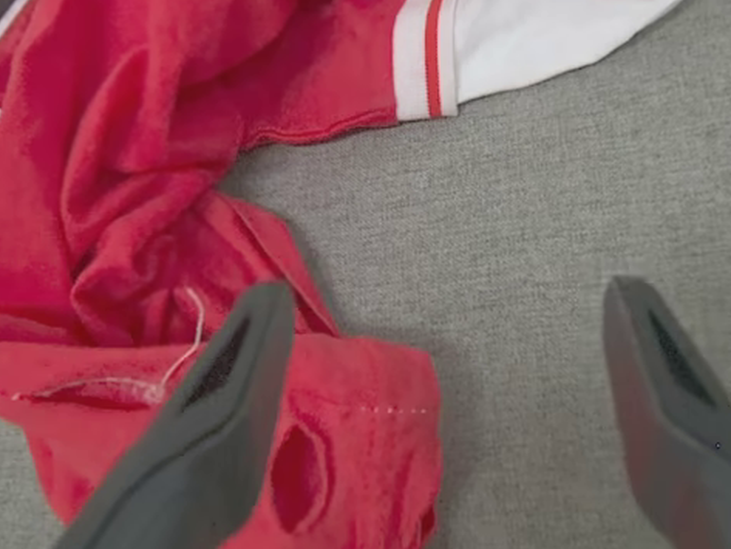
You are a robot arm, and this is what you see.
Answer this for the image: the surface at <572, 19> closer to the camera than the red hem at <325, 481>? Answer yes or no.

No

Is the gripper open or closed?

The gripper is open, with its two fingers spread wide apart.

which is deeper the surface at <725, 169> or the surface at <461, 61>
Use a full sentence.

Comparing how far the surface at <725, 169> and the surface at <461, 61> are from the camera, the farther is the surface at <461, 61>.

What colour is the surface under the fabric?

The surface under the fabric is grey.

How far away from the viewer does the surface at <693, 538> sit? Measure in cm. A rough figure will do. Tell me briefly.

The surface at <693, 538> is at a depth of 8 cm.

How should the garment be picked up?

Pinch a raised fold of the fabric and lift gently, avoiding the loose thread and the hole.

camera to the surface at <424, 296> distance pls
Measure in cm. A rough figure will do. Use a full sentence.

Seen from the camera, the surface at <424, 296> lies at a depth of 20 cm.

